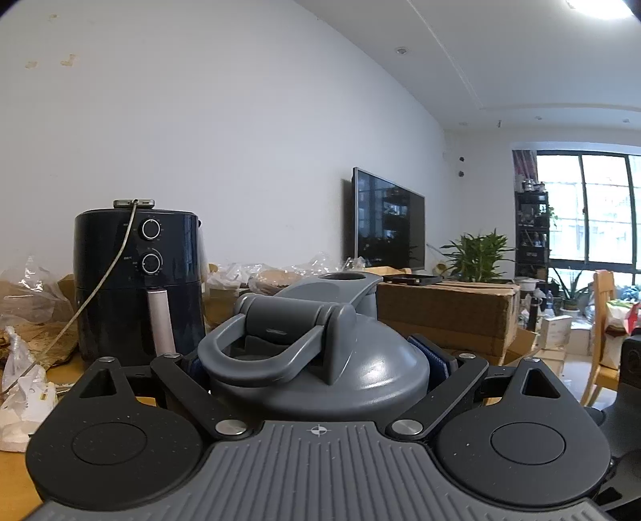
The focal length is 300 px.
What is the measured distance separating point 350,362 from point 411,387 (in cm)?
2.2

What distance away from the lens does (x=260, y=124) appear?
1.16 metres

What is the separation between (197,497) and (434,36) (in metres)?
2.27

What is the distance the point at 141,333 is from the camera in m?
0.43

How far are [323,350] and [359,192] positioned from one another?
1.59 metres

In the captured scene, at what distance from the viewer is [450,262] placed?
8.710 feet

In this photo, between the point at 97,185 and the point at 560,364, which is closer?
the point at 97,185

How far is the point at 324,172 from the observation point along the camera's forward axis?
4.829 ft

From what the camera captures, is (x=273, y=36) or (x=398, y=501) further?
(x=273, y=36)

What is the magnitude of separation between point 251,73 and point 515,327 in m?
1.33

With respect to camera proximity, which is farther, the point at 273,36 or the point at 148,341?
the point at 273,36

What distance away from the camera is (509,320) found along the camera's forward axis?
351 millimetres

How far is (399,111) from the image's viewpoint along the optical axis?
2.04m

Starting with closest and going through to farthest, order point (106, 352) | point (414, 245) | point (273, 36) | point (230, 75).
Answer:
point (106, 352)
point (230, 75)
point (273, 36)
point (414, 245)

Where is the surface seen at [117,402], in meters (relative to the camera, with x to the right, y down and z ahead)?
(-0.055, 0.036, 0.062)

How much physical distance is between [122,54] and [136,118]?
27.8 centimetres

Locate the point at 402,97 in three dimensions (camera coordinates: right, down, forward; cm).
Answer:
(68.1, -141.7, 208.0)

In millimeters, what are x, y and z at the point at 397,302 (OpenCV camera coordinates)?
(126, 51, 469)

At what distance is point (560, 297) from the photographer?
2.44m

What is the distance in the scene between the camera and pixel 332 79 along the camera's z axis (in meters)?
1.47

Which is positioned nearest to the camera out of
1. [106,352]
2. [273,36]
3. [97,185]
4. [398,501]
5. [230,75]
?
[398,501]

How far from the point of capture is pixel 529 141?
245.3 cm

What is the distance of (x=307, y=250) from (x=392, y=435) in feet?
4.49
